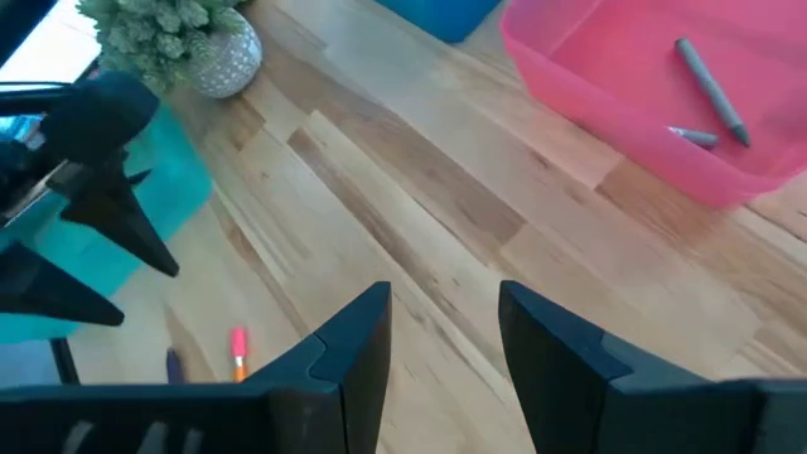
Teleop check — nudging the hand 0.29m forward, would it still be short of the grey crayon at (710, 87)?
nope

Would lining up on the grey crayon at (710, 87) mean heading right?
yep

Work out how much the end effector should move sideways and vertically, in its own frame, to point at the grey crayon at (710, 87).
0.183m right; 0.049m up

